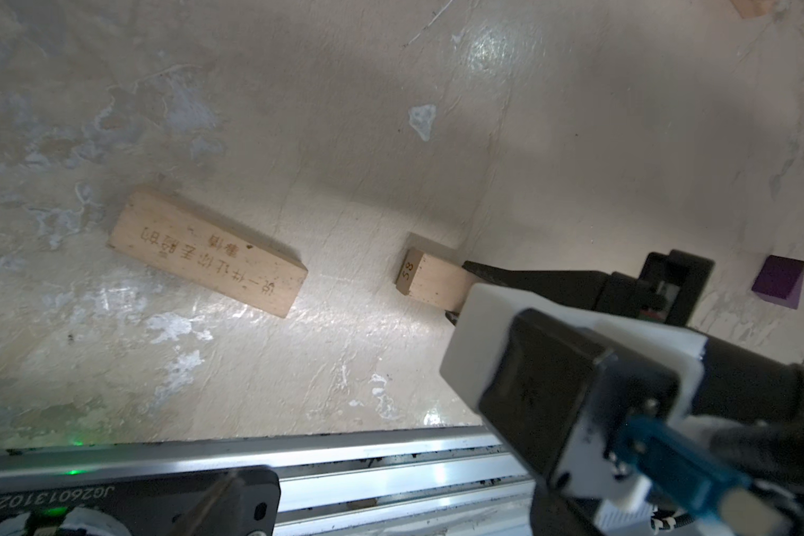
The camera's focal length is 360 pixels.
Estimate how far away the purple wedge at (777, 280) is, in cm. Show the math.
True size ≈ 4.8 cm
Edge pixels: (773, 303), (783, 257)
Size in pixels = √((783 - 773)² + (303 - 257)²) = 47 px
Depth = focal length · true size / size in pixels = 360 · 4.8 / 47 = 36.8 cm
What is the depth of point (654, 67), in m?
0.250
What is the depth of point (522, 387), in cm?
8.2
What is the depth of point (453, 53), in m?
0.187
